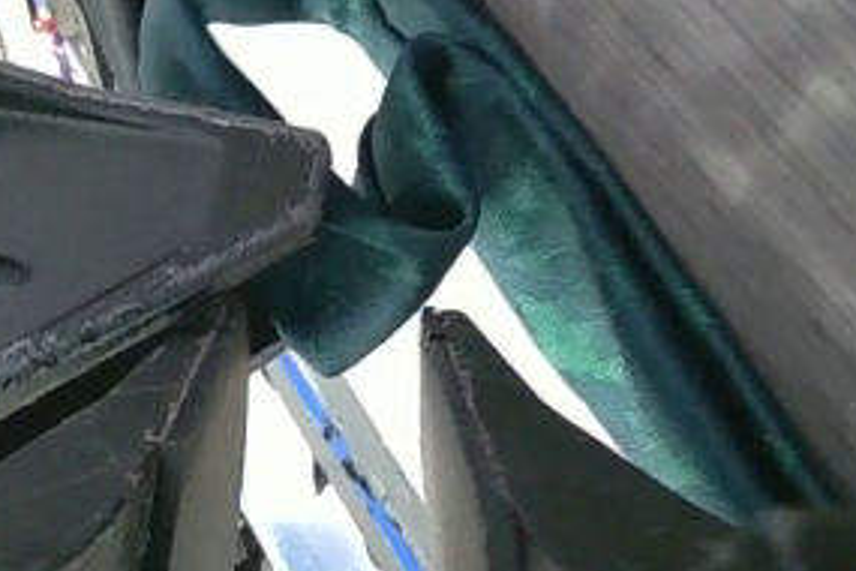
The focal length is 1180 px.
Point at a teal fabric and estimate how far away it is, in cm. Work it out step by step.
Location: (476, 157)
Endpoints: (293, 345), (581, 129)
Size in the image = sqrt((581 - 293)^2 + (345 - 129)^2) = 360 px
Actual size: about 4.7 cm
Depth = focal length * actual size / size in the image = 1180 * 4.7 / 360 = 15.4 cm
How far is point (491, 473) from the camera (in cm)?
8.8
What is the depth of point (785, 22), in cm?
10.6
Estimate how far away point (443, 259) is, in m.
0.150
